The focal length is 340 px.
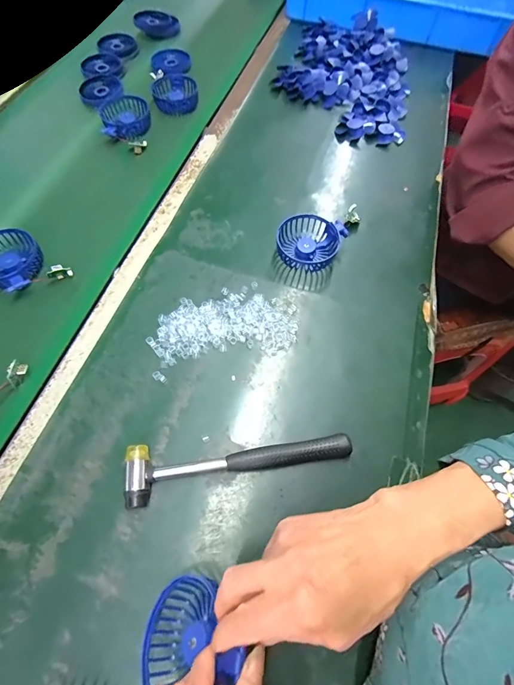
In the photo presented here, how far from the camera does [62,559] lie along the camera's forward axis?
325 mm

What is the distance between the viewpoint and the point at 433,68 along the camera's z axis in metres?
0.74

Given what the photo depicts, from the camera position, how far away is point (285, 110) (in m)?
0.67

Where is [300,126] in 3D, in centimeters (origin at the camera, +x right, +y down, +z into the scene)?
(8.5, -42.2, 65.7)

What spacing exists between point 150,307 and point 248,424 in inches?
8.00

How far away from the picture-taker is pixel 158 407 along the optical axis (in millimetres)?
392

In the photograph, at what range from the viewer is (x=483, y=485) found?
25.3 cm

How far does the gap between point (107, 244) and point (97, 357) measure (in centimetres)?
18.6

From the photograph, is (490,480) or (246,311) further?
(246,311)

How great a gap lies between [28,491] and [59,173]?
490 millimetres

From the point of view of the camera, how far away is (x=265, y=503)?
353 mm

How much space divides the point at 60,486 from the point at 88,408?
83mm

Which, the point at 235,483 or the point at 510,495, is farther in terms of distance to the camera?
the point at 235,483

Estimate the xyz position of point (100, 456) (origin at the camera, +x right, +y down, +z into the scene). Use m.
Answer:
(-0.170, 0.124, 0.364)

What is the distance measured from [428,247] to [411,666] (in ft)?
1.63

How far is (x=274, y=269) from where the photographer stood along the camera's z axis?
18.99 inches

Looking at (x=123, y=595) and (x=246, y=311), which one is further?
(x=246, y=311)

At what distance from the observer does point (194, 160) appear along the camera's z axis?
0.59 m

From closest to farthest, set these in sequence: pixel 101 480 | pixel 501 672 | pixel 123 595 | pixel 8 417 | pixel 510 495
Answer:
pixel 501 672
pixel 510 495
pixel 123 595
pixel 101 480
pixel 8 417

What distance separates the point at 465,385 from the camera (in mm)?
1002

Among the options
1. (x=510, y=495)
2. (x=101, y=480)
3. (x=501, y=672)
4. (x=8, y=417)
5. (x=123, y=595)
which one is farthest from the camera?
(x=8, y=417)

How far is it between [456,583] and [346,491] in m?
0.13

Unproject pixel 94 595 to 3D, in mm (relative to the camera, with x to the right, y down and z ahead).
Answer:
(-151, 234, 311)
